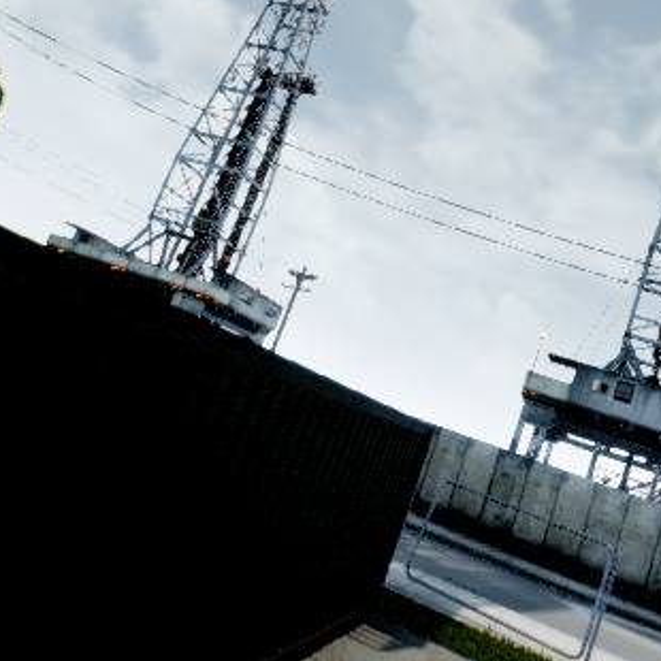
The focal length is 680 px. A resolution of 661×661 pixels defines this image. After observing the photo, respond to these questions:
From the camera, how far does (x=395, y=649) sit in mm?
9587

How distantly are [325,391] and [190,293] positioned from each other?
3693 cm

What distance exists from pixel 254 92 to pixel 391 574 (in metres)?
41.8

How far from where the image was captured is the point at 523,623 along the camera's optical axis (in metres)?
13.9

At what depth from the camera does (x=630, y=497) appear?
940 inches

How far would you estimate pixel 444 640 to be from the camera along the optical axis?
36.4 feet

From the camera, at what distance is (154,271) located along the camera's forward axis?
43521 mm

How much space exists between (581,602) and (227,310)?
93.4ft

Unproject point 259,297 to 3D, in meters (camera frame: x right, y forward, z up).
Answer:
(-4.56, 46.48, 2.32)

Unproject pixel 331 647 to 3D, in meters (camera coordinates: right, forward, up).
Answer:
(0.07, 8.84, -3.93)

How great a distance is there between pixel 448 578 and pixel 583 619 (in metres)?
4.10

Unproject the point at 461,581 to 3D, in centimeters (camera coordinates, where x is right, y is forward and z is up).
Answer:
(338, 1735, -627)

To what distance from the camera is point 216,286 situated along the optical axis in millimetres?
41766

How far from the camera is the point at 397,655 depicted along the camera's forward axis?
9.36 meters

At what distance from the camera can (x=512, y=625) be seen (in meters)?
13.4

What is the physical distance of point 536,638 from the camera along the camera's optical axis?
1214 centimetres
